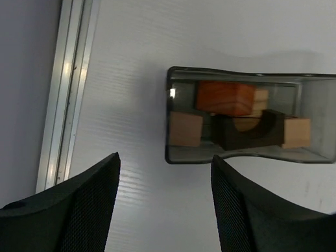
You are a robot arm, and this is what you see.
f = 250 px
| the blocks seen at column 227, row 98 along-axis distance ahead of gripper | 8.5 centimeters. |
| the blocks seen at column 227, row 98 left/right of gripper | Right. |
